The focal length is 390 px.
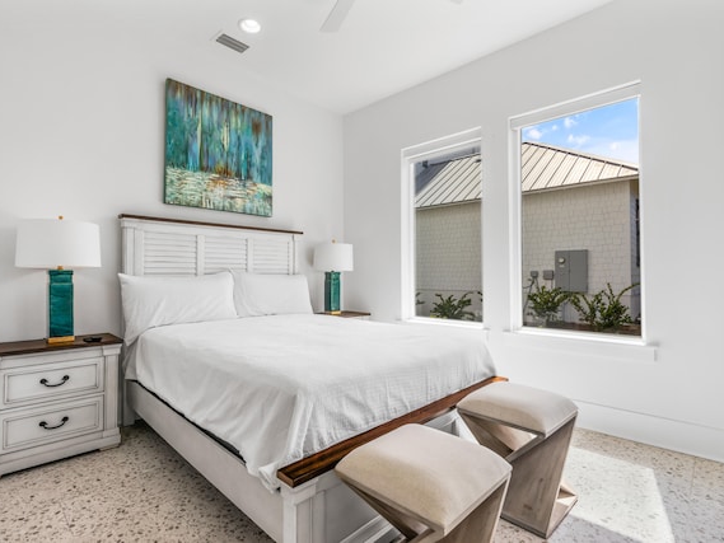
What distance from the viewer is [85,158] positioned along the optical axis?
106 inches

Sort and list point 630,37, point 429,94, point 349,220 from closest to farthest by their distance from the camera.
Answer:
point 630,37, point 429,94, point 349,220

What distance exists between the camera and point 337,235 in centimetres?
453

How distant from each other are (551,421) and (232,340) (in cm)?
159

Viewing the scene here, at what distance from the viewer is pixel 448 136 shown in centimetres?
371

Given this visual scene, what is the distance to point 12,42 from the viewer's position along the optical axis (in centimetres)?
242

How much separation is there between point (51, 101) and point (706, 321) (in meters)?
4.39

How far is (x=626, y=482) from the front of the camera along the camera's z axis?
2104mm

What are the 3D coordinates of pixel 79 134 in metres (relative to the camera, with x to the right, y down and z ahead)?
(-1.97, -0.96, 2.68)

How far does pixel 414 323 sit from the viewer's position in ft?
13.1

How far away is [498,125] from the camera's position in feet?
11.0

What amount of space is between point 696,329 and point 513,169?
1.68 meters

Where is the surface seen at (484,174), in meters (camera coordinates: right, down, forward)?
(1.06, -0.84, 3.45)

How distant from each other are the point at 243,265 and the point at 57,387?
1.66 m

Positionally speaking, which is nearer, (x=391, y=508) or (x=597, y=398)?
(x=391, y=508)

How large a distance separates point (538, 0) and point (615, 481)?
9.92 feet

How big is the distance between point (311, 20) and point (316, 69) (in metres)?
0.68

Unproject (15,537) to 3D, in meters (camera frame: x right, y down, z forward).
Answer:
(-1.44, 1.11, 1.59)

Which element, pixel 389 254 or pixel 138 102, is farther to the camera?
pixel 389 254

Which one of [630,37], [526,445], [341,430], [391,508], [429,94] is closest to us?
[391,508]

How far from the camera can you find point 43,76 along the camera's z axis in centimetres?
254

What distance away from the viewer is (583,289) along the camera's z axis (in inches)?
120

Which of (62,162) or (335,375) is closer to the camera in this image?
(335,375)
